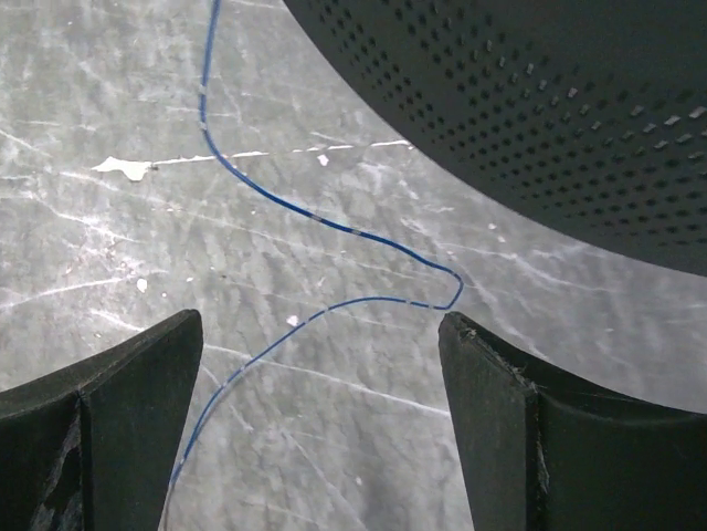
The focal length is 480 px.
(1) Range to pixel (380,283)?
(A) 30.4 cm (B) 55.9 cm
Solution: (A)
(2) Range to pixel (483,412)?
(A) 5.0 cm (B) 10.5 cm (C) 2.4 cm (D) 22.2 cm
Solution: (B)
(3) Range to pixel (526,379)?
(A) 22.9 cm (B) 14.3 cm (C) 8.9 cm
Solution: (C)
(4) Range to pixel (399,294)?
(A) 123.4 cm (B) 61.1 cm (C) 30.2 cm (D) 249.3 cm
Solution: (C)
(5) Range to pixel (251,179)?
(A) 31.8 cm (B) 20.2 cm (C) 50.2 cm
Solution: (A)
